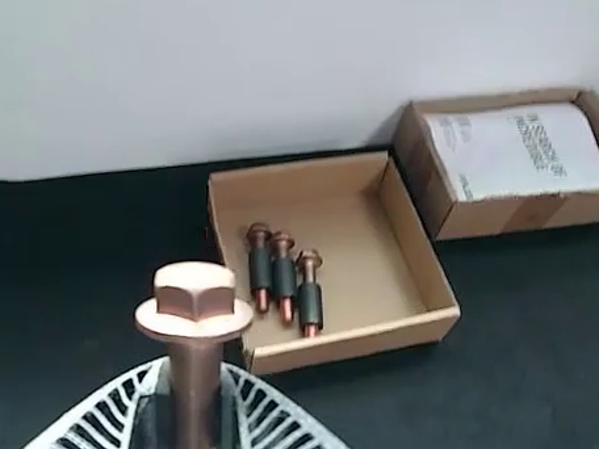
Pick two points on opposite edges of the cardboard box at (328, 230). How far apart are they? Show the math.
Physical size ~ 15.2 cm
Edge pixels: (314, 160), (353, 356)
Apparent size = sqrt((353 - 314)**2 + (356 - 160)**2) = 200 px
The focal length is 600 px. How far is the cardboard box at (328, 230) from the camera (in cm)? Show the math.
Depth = focal length * physical size / apparent size = 600 * 15.2 / 200 = 45.6 cm
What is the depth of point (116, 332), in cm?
41.0
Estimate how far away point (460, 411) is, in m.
0.425
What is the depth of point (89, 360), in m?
0.397
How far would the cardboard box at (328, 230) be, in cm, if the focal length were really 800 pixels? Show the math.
Depth = focal length * physical size / apparent size = 800 * 15.2 / 200 = 60.8 cm
